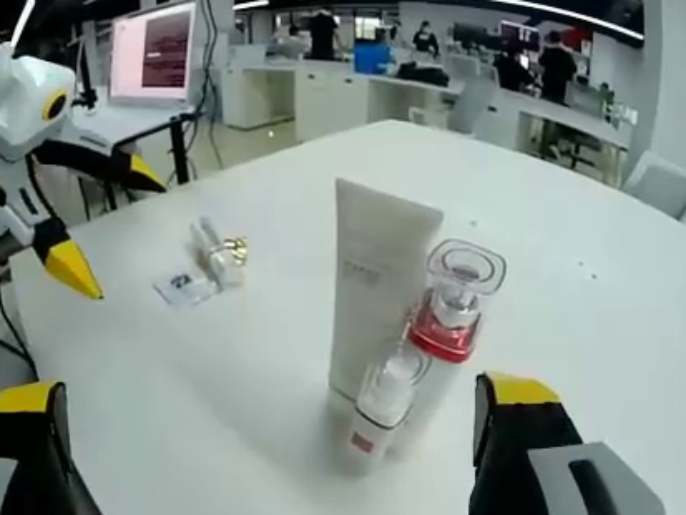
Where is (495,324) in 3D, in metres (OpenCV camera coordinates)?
(0.175, 0.077, 0.367)

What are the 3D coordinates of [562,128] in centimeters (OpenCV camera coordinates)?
(207.8, -108.2, 261.8)

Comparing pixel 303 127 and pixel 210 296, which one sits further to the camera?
pixel 303 127

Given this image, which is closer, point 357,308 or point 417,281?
point 417,281

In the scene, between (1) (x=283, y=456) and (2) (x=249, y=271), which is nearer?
(1) (x=283, y=456)

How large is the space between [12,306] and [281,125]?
149.65 inches

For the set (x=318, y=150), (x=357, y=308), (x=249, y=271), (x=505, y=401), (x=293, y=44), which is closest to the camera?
(x=505, y=401)

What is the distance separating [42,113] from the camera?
164 mm

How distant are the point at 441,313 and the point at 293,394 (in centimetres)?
16.5

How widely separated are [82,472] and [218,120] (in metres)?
4.26

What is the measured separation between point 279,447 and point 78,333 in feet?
0.82

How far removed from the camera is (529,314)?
381 mm

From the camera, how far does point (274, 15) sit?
430.2cm

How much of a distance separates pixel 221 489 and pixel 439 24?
18.790 ft

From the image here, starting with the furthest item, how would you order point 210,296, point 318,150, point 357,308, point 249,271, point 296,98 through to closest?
1. point 296,98
2. point 318,150
3. point 249,271
4. point 210,296
5. point 357,308

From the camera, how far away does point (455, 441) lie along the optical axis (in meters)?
0.25

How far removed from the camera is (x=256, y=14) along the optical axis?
13.709 ft

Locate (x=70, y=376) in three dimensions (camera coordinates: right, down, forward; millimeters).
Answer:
(-252, 124, 249)

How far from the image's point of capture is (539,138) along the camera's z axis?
9.106ft

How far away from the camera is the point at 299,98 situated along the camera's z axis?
2.87 metres

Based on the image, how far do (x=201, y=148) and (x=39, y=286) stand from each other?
3027 mm

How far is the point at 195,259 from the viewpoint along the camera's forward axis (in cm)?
42.7

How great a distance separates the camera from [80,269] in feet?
0.63
